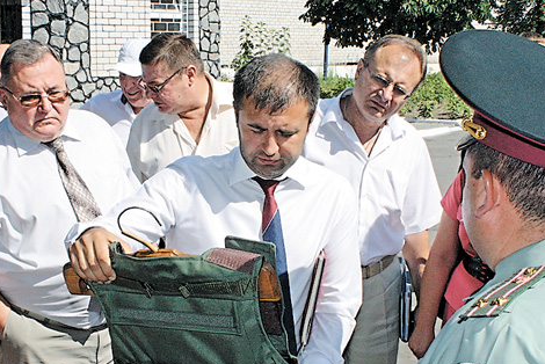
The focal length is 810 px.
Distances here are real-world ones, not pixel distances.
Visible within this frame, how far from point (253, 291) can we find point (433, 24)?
22.8m

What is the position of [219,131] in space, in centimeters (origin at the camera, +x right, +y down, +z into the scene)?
(-27, -26, 417)

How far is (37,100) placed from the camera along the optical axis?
2.97 metres

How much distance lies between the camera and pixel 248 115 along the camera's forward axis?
101 inches

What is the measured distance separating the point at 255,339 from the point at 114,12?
15.6 metres

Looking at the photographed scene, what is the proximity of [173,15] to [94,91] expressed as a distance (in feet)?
9.62

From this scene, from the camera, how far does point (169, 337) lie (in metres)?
2.05

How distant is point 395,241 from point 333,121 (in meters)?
0.61

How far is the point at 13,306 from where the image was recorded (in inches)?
119

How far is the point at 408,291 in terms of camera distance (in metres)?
3.61

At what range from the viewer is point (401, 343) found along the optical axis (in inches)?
227

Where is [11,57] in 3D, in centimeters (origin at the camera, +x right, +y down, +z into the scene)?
(-97, -46, 296)

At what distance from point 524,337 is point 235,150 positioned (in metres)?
1.56

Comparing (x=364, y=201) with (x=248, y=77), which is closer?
(x=248, y=77)

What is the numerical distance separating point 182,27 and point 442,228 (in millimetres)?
15566

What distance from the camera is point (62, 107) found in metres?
3.05

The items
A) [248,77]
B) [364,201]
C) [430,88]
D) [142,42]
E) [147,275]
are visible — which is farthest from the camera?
[430,88]

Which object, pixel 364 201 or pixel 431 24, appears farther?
pixel 431 24

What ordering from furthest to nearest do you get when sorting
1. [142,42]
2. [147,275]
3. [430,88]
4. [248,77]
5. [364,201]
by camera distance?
[430,88]
[142,42]
[364,201]
[248,77]
[147,275]

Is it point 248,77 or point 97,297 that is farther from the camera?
point 248,77

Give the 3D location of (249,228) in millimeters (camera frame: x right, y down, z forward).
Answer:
(-74, 151, 2608)

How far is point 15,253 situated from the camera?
293 cm

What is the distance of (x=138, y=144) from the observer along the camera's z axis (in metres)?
4.23
